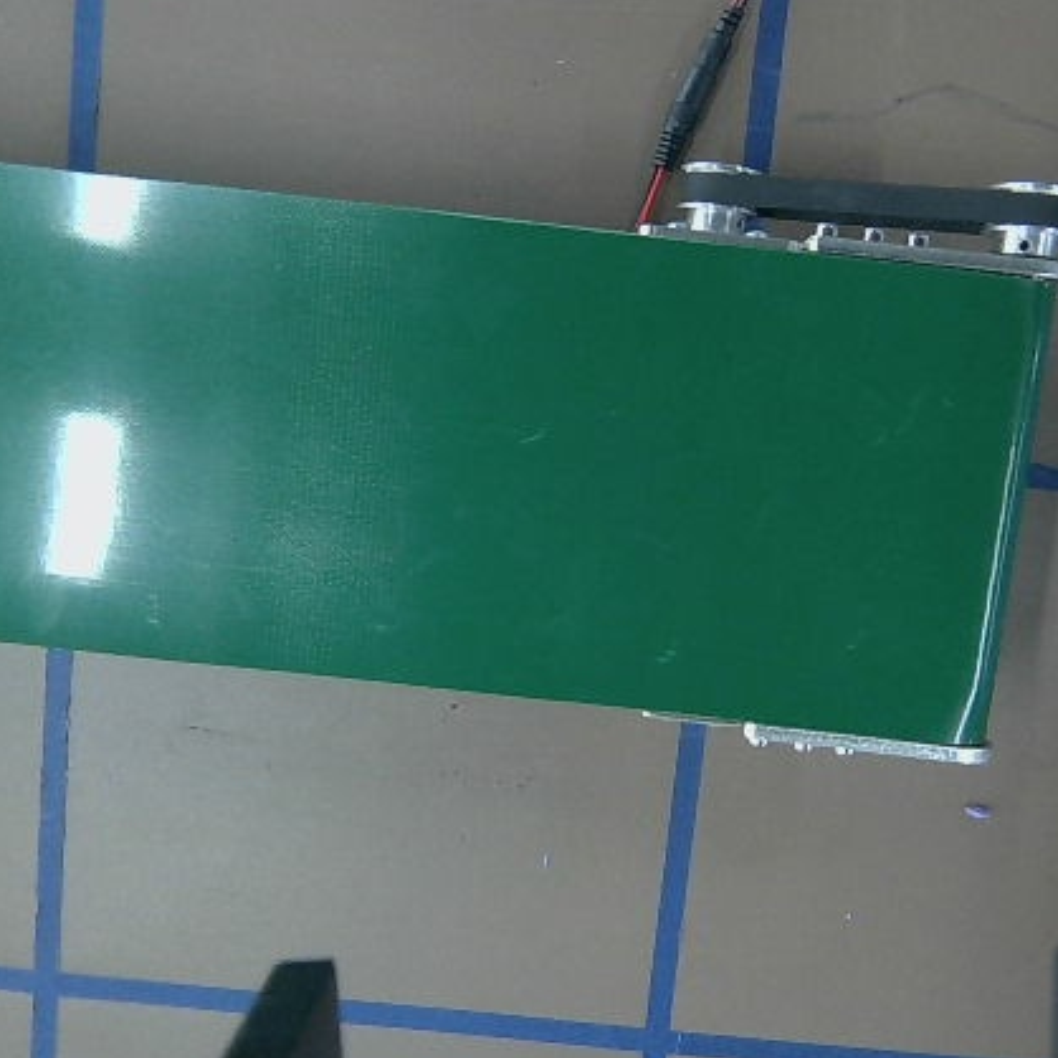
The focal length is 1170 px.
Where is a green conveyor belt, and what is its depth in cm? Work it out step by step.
Location: (396, 446)
Edges: (397, 681), (427, 214)
Apparent size = sqrt((427 - 397)^2 + (681 - 214)^2) = 468 px
Physical size: about 14.7 cm
Depth = focal length * physical size / apparent size = 1170 * 14.7 / 468 = 36.8 cm
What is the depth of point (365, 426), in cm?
36.8
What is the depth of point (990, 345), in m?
0.36
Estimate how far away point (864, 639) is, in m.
0.38
